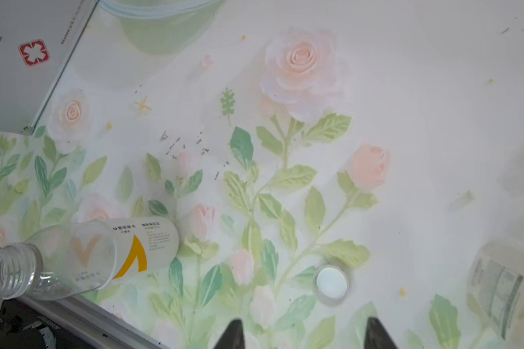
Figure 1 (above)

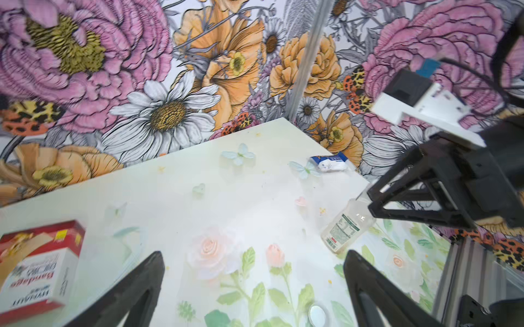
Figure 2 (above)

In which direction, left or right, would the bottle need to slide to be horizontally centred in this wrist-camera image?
left

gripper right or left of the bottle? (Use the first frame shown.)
right

